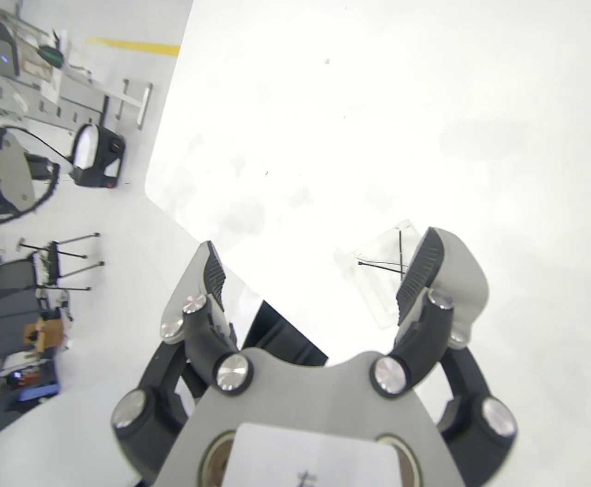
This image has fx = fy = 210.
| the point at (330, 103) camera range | 328 millimetres |
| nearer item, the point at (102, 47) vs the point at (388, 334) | The point at (388, 334) |
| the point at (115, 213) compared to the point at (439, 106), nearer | The point at (439, 106) |
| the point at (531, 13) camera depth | 210 millimetres |
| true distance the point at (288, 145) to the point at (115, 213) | 3161 millimetres |
